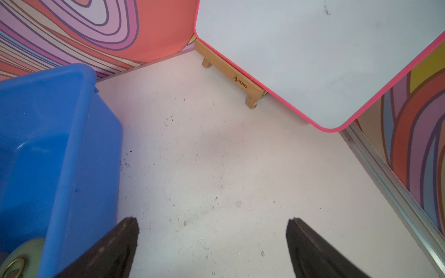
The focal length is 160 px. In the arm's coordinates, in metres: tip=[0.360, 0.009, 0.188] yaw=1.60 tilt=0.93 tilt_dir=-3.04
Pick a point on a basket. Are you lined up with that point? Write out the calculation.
Basket: pixel (79, 144)
Going straight down, the gripper lands at: (226, 224)
Gap right in the image ≈ -0.178 m
Gap up in the image ≈ 0.082 m
Image right, in the arm's axes = (cos(yaw), sin(yaw)) = (cos(1.60), sin(1.60)) = (-0.029, 1.000)
Image up, in the arm's axes = (-sin(yaw), cos(yaw)) = (-1.000, -0.029)
Move = gap right × image right + gap up × image up = -0.178 × (-0.029, 1.000) + 0.082 × (-1.000, -0.029) = (-0.077, -0.180) m
Target = tip + move = (0.360, 0.009) + (-0.077, -0.180) = (0.283, -0.171) m
Length of the move = √((-0.077)² + (-0.180)²) = 0.196 m
Lined up (within 0.02 m)? 0.196 ≥ 0.02, so no
